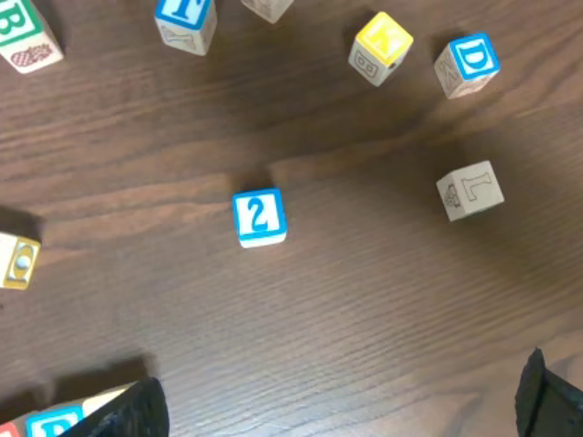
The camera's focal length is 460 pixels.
Q: Does the yellow block at (383, 37) sit sideways between the pale block at (187, 34) and the image's right edge?
[a] yes [b] no
A: [a]
Q: If I stand where the camera is, which way do I move my hand to go from the pale block at (187, 34) to the yellow block at (383, 37), left or right?
[a] right [b] left
A: [a]
